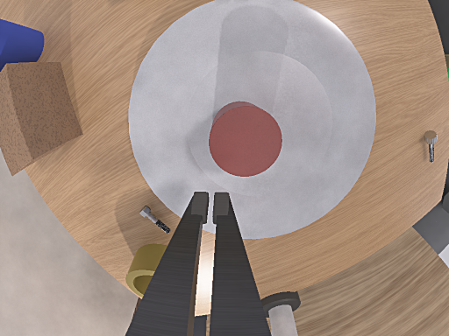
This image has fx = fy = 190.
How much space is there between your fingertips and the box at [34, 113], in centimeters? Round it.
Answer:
18cm
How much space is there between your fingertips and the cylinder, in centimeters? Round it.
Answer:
5cm
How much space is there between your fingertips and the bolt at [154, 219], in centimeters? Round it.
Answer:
13cm
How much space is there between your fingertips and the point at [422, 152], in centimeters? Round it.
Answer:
34cm
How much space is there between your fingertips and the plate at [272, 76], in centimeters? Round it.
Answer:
12cm
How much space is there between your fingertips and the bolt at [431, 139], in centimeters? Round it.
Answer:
32cm
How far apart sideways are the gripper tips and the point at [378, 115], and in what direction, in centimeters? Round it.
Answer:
right by 19cm
